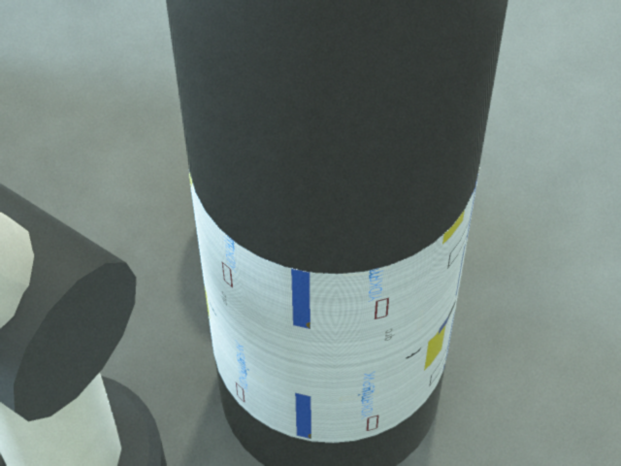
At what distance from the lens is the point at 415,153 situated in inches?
13.33

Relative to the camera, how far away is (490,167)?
590mm

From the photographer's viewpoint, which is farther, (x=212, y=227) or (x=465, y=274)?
(x=465, y=274)

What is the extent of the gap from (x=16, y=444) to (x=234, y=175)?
5.23 inches

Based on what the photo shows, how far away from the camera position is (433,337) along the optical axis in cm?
44.1

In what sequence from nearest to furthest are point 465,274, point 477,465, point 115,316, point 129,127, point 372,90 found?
point 372,90 < point 115,316 < point 477,465 < point 465,274 < point 129,127

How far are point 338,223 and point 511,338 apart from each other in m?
0.205

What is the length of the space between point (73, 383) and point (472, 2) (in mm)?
161

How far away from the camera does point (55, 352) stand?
0.367 meters

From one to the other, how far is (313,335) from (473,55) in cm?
12.1

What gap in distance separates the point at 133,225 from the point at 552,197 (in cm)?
18.2

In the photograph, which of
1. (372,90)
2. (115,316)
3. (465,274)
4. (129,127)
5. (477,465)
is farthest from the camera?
(129,127)

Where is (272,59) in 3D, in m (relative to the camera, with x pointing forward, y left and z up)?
(0.311, 0.009, 0.040)

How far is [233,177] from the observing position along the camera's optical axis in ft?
1.166

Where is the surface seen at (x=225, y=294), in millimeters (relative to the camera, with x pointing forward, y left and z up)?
(419, 27, -19)

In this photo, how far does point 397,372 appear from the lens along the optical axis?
44.1 cm

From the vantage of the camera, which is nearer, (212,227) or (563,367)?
(212,227)

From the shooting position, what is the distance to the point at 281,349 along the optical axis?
0.423 m

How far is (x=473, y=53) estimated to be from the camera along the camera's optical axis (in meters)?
0.321

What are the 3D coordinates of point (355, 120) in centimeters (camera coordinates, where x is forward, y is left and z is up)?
(32.0, -1.1, 2.7)

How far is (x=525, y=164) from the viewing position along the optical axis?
0.590m

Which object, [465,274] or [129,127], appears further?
[129,127]
